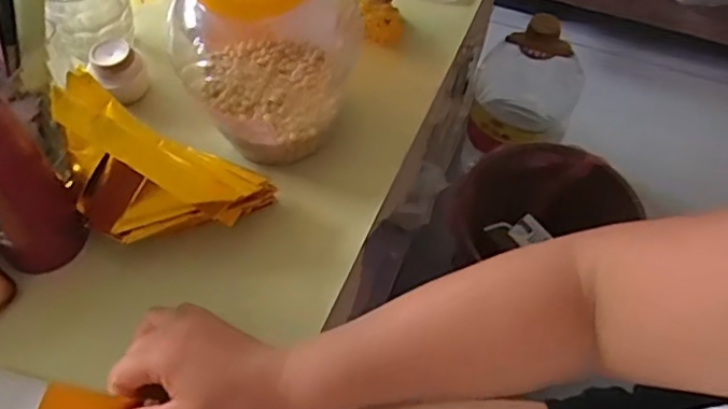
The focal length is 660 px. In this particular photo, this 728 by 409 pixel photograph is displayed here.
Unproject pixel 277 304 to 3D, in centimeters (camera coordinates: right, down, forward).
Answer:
(-6.7, 7.6, 51.2)

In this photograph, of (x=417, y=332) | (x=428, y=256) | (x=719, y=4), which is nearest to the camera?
(x=417, y=332)

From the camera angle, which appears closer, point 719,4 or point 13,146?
point 13,146

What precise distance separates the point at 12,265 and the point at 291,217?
0.220 meters

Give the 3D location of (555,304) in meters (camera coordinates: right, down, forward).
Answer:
(0.112, 0.058, 0.392)

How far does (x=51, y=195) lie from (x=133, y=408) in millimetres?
170

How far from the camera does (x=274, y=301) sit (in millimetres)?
512

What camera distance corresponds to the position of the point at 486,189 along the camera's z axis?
0.893 m

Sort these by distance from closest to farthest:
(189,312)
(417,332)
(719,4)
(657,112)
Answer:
(417,332) → (189,312) → (719,4) → (657,112)

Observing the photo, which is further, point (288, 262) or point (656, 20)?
point (656, 20)

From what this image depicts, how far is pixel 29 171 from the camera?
1.511 ft

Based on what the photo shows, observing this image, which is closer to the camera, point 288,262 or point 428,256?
point 288,262

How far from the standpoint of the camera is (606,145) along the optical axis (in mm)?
1349

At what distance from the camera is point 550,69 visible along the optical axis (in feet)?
3.260

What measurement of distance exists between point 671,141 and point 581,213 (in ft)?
1.755

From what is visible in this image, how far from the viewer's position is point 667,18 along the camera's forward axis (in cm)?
123.1

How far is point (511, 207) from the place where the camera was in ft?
2.963

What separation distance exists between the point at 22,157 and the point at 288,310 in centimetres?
21.9

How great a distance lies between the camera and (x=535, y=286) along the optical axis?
0.396 m

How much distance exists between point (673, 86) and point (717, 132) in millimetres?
121

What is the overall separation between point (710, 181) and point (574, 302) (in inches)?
42.06

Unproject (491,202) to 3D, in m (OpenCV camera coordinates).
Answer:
(0.174, -0.003, 0.901)

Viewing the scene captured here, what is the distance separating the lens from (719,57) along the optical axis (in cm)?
126.8
